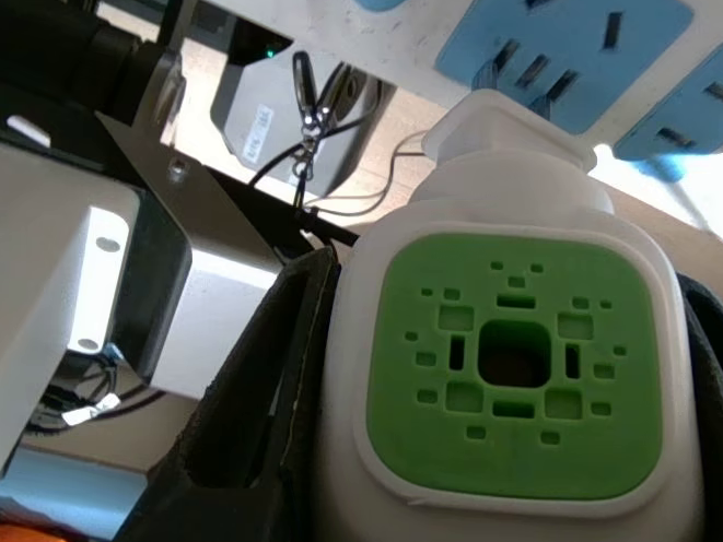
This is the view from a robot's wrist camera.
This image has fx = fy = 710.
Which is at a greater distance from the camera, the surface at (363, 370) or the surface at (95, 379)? surface at (95, 379)
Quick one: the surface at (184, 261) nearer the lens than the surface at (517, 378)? no
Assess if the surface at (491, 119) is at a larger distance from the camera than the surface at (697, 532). yes
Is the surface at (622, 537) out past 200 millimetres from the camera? no
